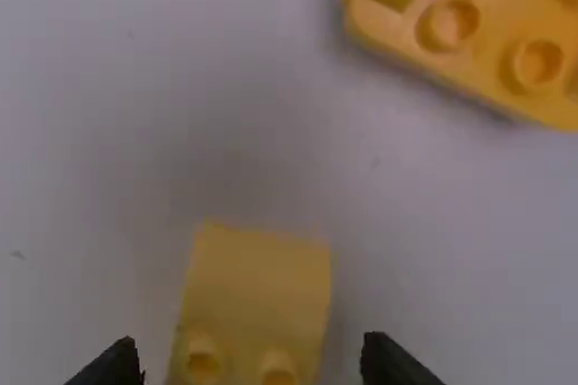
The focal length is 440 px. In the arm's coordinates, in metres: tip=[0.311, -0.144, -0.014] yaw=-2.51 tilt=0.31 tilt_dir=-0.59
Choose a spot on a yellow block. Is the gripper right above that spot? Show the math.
Yellow block: pixel (251, 303)
Going straight down, the gripper lands at: (252, 358)
Offset right in the picture ~ 0.001 m
Offset up in the picture ~ 0.014 m
Picture right, in the arm's axes = (cos(yaw), sin(yaw)) = (cos(-2.51), sin(-2.51)) = (-0.807, -0.590)
Picture up, in the arm's axes = (-sin(yaw), cos(yaw)) = (0.590, -0.807)
Move = offset right * picture right + offset up * picture up = 0.001 * (-0.807, -0.590) + 0.014 * (0.590, -0.807) = (0.007, -0.012) m
Goal = tip + move = (0.311, -0.144) + (0.007, -0.012) = (0.318, -0.156) m
Distance to move = sqrt(0.007**2 + (-0.012)**2) = 0.014 m
Lined up (within 0.02 m)? 0.014 < 0.02, so yes
